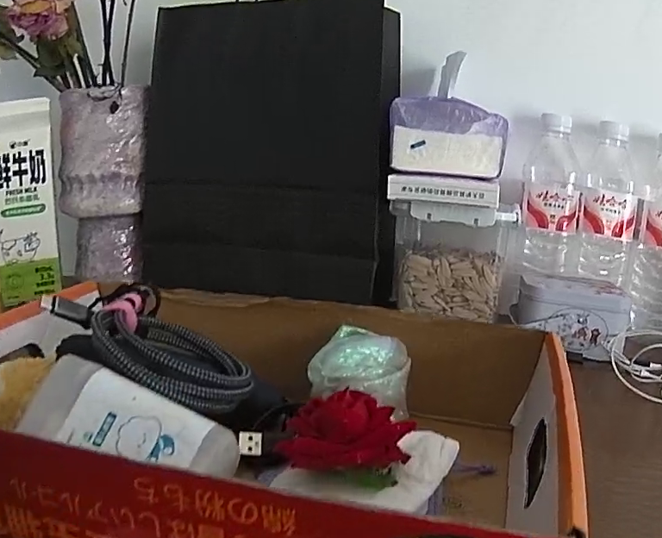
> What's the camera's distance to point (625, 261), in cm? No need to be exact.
62 centimeters.
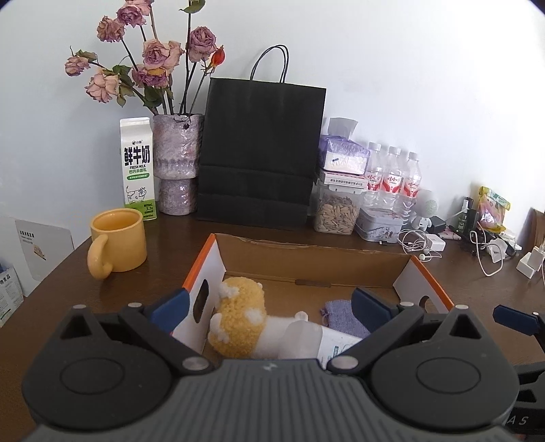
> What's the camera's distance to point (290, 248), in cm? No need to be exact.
38 centimeters.
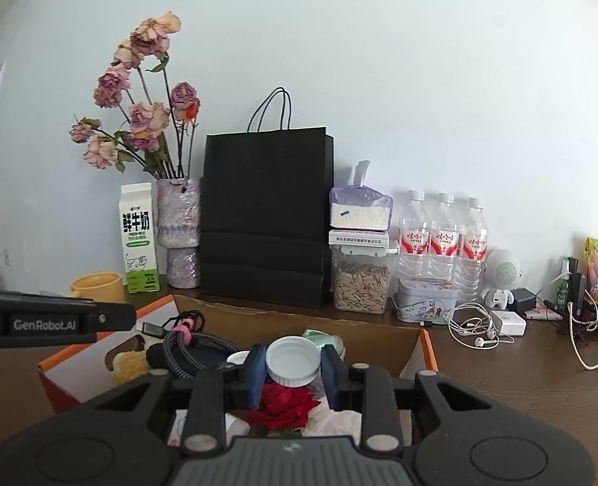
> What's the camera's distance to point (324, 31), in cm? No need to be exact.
59 centimeters.
